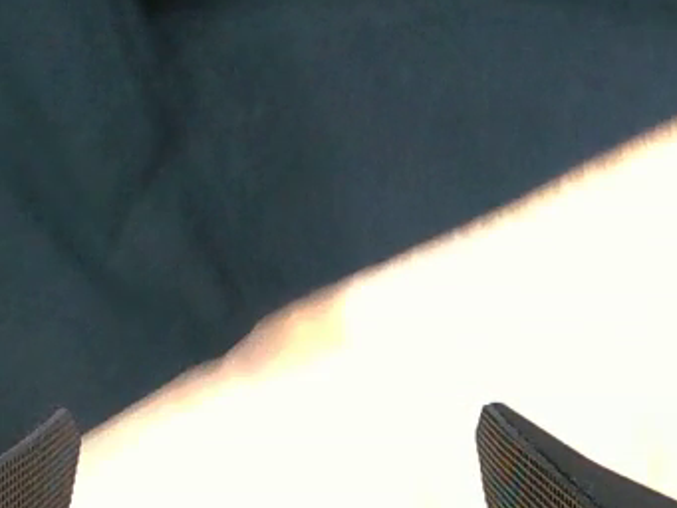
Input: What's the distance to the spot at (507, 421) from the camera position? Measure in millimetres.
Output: around 135 millimetres
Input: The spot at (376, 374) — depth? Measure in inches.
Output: around 9 inches
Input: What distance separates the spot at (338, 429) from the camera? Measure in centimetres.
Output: around 23 centimetres
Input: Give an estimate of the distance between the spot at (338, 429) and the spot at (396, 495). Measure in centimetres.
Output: around 3 centimetres
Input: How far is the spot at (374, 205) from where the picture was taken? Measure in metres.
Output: around 0.23 metres
